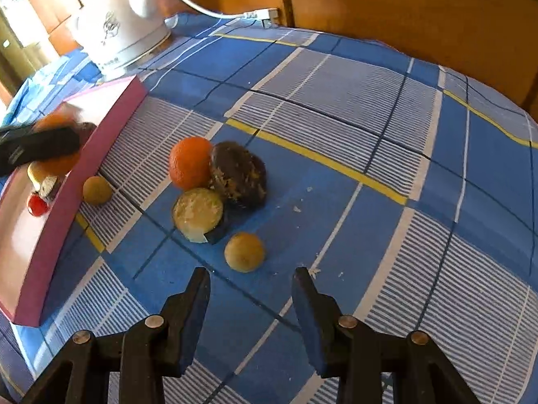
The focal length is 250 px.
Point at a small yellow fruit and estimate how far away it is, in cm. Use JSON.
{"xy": [244, 251], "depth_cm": 13.9}
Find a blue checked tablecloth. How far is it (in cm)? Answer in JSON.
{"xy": [439, 187], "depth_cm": 14.7}
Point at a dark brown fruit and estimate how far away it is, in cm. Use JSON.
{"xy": [239, 174], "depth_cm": 14.4}
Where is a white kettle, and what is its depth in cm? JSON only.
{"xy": [121, 28], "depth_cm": 27.4}
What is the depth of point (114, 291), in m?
0.159
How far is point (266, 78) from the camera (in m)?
0.240
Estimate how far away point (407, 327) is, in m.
0.113
